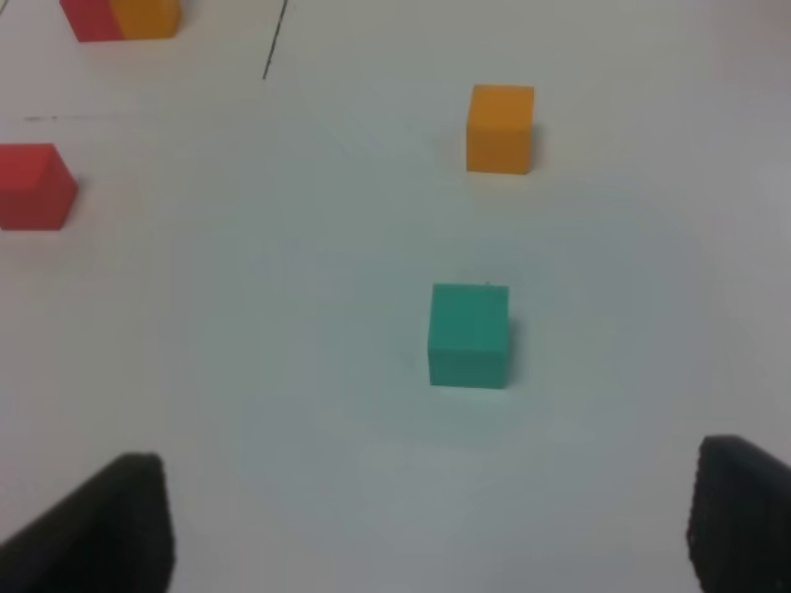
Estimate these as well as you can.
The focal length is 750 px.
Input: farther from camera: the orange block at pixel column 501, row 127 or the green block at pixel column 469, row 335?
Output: The orange block.
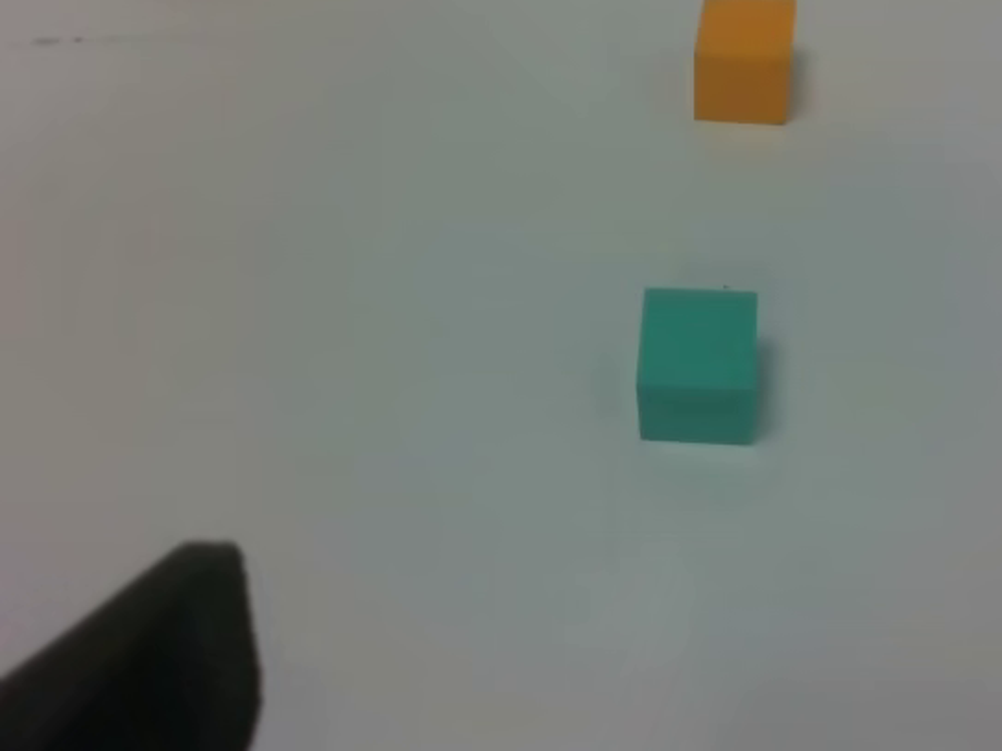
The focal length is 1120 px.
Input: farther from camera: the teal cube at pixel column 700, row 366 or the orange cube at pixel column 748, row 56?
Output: The orange cube.
